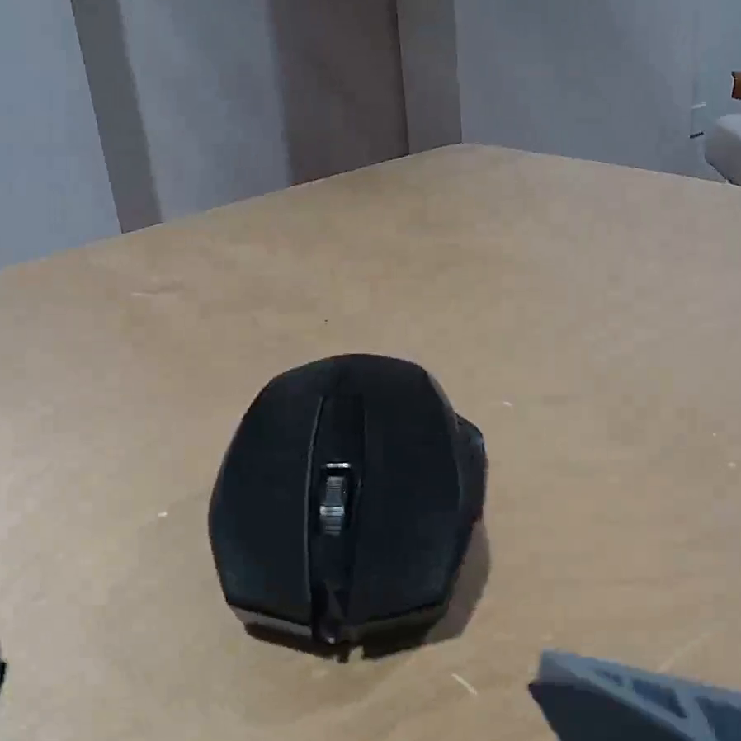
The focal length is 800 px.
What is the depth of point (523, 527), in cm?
20.6
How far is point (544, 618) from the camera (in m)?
0.18
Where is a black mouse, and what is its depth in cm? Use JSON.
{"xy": [346, 498], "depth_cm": 17.7}
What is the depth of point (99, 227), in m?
1.35
